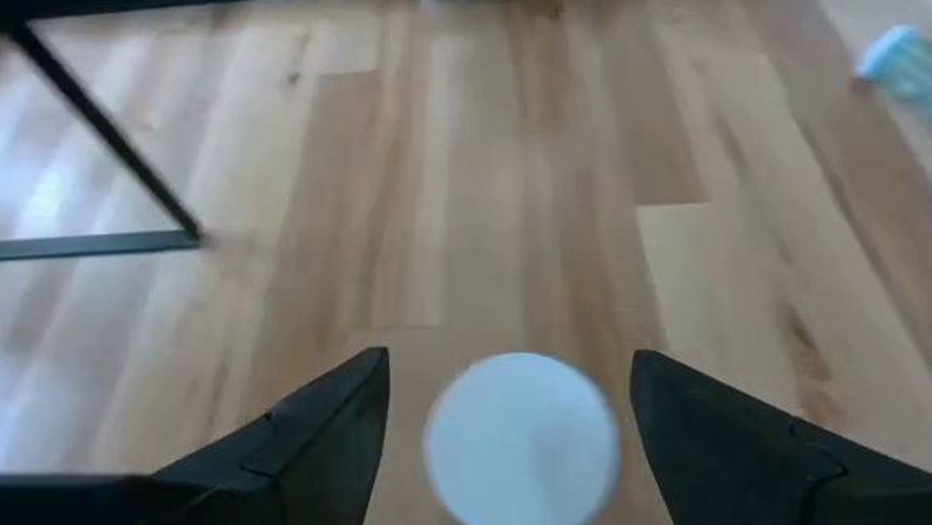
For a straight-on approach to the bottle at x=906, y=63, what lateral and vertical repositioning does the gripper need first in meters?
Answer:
Pointing the fingers straight at the bottle at x=906, y=63 calls for a shift of 0.197 m to the right and 0.070 m up.
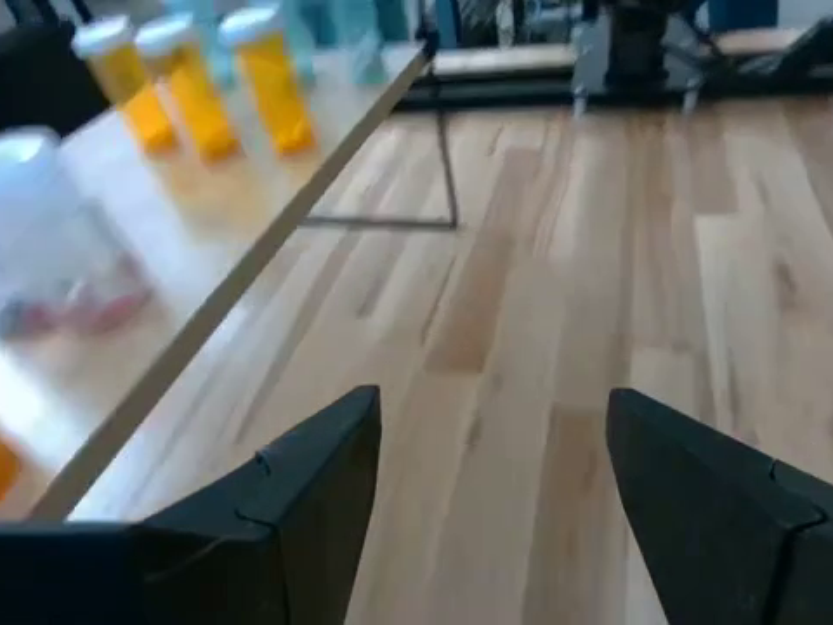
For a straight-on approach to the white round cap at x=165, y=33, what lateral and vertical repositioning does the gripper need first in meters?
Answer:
Pointing the fingers straight at the white round cap at x=165, y=33 calls for a shift of 0.145 m to the left and 0.091 m up.
